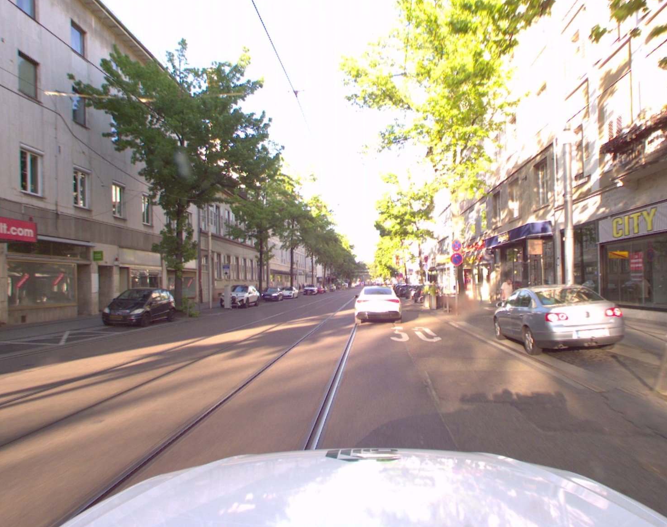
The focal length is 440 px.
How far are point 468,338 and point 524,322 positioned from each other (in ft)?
7.87

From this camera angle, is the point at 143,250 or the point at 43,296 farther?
the point at 143,250

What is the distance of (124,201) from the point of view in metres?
27.0

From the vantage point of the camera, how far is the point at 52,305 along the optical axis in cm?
2097

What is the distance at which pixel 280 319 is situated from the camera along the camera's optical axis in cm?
2055

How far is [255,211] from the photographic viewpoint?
3989 centimetres

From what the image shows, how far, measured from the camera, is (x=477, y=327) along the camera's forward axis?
14863 millimetres

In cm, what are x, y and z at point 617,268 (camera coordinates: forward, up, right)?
(2308, -30, 1548)

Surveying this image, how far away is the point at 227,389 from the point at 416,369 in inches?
126

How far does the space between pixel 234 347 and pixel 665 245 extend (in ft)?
50.5

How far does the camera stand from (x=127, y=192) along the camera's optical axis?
27361 millimetres

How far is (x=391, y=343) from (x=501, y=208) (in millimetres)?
19976

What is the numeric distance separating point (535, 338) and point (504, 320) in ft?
7.08

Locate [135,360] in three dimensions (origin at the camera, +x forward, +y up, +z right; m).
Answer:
(10.10, -2.16, -4.42)

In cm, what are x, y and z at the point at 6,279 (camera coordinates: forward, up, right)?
(1817, -65, -1289)

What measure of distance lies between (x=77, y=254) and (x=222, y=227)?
20655mm

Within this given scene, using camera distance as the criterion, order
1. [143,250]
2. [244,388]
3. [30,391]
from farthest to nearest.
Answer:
[143,250], [30,391], [244,388]

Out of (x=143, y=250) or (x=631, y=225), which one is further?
(x=143, y=250)

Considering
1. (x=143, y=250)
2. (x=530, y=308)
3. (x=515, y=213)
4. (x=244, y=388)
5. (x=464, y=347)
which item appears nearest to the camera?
(x=244, y=388)

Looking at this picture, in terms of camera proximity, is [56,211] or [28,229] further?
[56,211]

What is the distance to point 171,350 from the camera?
1136cm

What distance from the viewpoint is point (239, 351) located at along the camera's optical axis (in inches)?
416

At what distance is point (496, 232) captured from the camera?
29.2m
